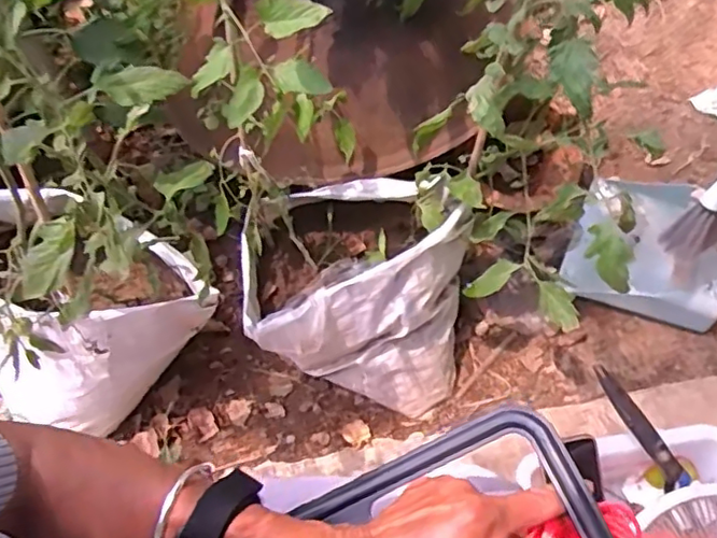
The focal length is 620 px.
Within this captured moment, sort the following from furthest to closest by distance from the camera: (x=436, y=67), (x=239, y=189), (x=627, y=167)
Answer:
(x=627, y=167), (x=436, y=67), (x=239, y=189)

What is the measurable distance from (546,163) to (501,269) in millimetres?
386

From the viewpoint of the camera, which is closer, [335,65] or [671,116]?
[335,65]

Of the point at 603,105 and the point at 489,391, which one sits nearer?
the point at 489,391

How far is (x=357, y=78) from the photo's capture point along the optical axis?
90.4cm

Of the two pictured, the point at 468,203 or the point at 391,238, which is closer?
the point at 468,203

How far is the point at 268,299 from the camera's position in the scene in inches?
36.71

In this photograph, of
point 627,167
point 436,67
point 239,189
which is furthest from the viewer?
point 627,167

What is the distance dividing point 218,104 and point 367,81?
0.721 feet

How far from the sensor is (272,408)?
3.250ft

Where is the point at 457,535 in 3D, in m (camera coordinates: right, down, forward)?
(0.051, 0.137, 0.320)

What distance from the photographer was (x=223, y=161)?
0.857 m

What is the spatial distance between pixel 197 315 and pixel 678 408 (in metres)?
0.726

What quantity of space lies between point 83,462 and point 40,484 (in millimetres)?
28

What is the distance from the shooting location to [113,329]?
79.9cm

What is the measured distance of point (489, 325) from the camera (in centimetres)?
105.0

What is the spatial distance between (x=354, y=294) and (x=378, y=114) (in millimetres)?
303

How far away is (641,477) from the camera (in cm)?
88.0

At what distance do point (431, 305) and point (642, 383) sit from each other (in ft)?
1.263

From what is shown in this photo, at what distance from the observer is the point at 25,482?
0.348m

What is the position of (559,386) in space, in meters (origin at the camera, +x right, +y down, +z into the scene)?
(0.322, 0.189, 0.998)

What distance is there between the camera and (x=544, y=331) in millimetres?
1049

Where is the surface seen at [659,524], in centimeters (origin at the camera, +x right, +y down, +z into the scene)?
(38.5, 32.7, 79.7)
